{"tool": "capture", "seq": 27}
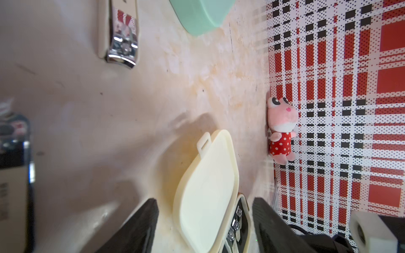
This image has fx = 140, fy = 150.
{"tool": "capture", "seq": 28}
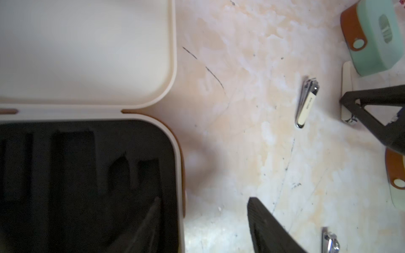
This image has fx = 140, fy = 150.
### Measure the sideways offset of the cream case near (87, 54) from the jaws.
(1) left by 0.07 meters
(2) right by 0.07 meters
(1) left by 0.07 meters

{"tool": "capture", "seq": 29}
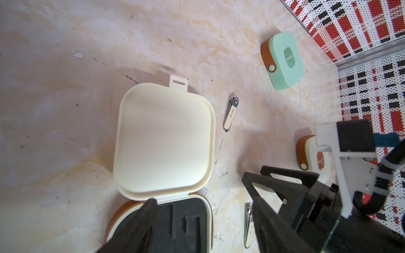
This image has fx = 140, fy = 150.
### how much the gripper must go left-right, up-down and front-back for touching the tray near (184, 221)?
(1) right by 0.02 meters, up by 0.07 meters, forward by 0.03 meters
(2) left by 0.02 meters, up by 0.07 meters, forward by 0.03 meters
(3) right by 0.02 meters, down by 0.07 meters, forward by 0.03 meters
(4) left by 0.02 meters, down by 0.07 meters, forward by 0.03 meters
(4) left by 0.02 meters, down by 0.07 meters, forward by 0.03 meters

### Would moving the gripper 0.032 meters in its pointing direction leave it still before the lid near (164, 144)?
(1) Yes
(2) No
(1) Yes

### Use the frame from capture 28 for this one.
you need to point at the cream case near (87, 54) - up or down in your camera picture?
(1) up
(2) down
(1) up

